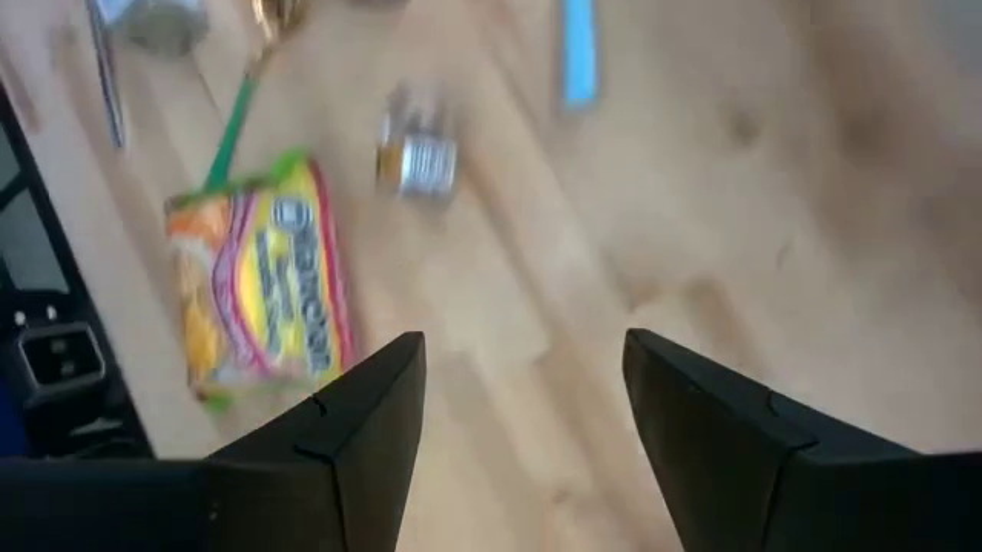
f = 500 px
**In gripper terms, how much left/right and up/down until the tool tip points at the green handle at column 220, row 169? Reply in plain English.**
About 19.0 cm to the left and 0.4 cm up.

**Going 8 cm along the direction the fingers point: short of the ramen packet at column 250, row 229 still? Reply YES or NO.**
YES.

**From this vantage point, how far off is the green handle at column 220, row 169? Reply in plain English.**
It's about 33.1 cm away.

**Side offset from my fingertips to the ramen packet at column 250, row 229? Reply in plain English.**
For the ramen packet at column 250, row 229: 14.2 cm to the left.

